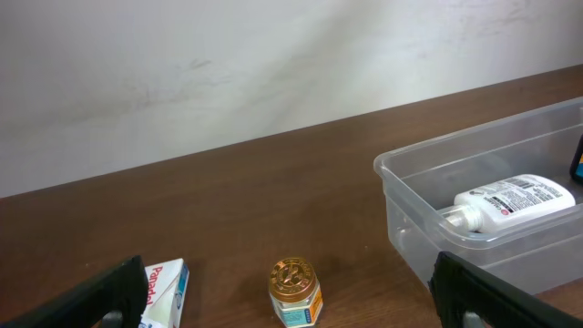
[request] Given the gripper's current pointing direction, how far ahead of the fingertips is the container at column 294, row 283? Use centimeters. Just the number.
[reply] 10.0
